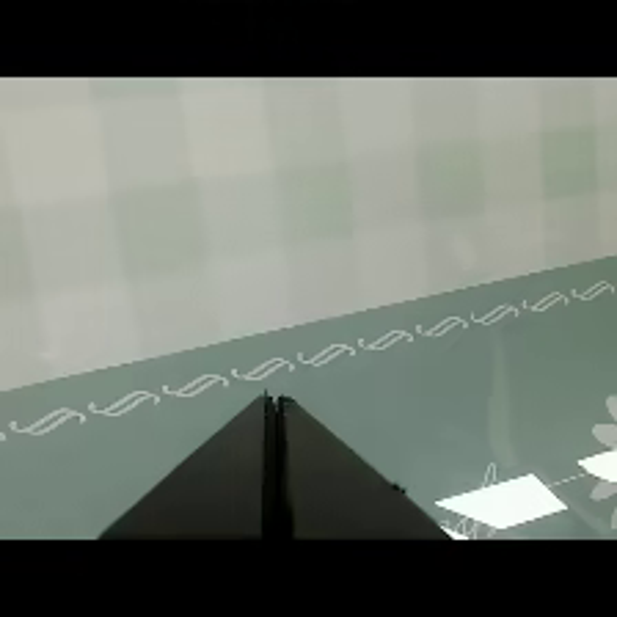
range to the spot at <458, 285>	371 millimeters
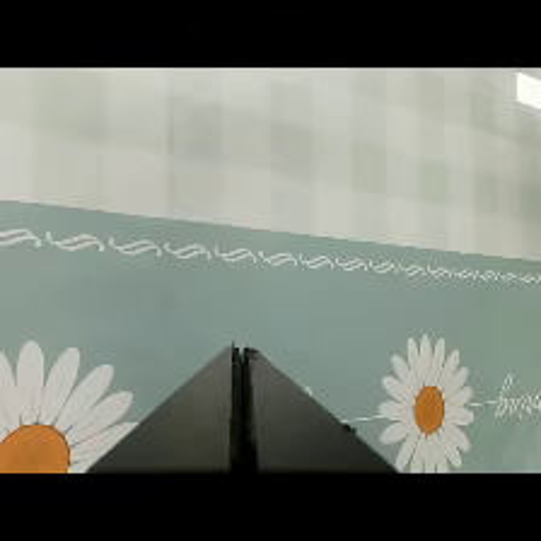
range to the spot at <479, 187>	545 millimeters
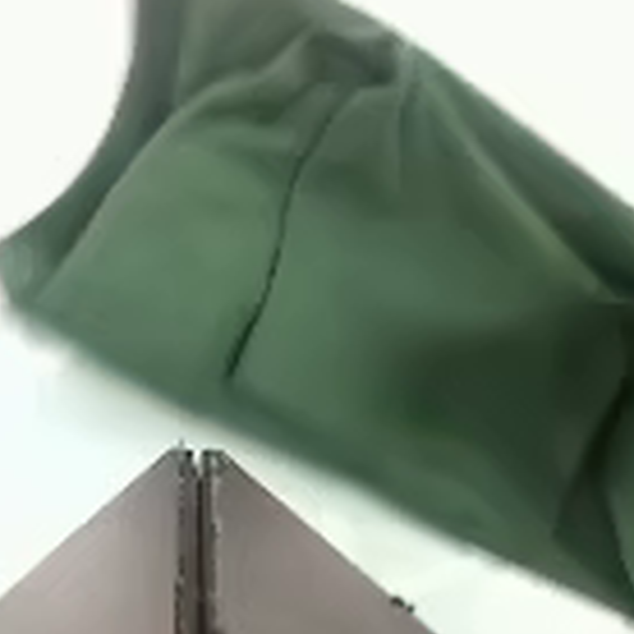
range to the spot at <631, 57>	548 millimeters
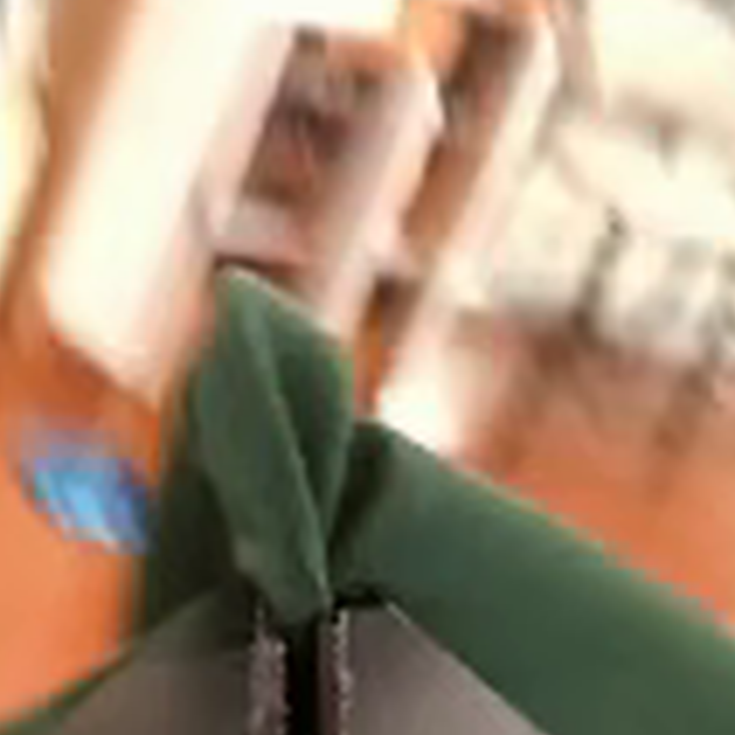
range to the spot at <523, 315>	3166 millimeters
